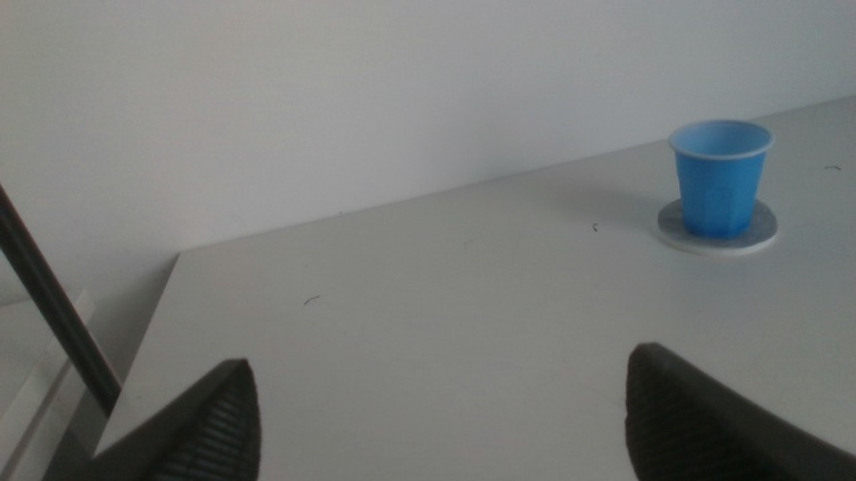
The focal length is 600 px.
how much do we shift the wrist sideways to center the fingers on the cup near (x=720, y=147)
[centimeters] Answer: About 23.0 cm right.
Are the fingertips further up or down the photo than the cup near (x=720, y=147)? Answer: The fingertips are further down in the photo.
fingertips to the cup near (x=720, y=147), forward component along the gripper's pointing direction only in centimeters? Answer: Approximately 37.5 cm.
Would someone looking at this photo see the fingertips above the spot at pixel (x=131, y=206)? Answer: No.
